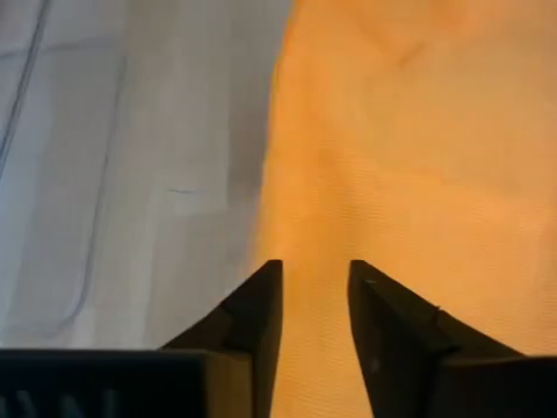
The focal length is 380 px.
What's the depth to the spot at (356,203) (inches)? Roughly is fine. Number only.
8
Camera-to-spot at (185,110) range (inches)? Roughly is fine. Number only.
10
Which is closest to the camera between the spot at (260,350) and the spot at (457,237)?
spot at (260,350)
